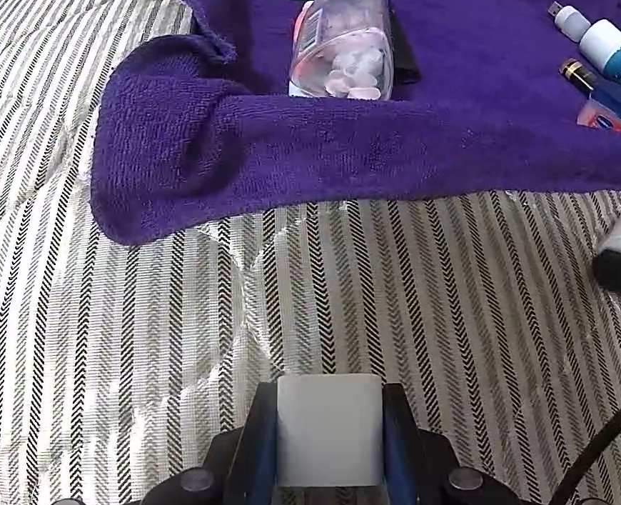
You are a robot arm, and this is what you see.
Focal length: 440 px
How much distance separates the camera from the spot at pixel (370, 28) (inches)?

Estimated at 5.9 inches.

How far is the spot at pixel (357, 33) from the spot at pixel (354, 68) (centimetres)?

Just about 1.3 centimetres.

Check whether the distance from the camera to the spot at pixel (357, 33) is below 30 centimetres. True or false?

true

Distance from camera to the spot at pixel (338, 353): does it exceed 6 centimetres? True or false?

true

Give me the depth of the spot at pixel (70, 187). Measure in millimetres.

154 millimetres.

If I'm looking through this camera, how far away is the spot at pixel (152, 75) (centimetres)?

Looks like 11.9 centimetres.

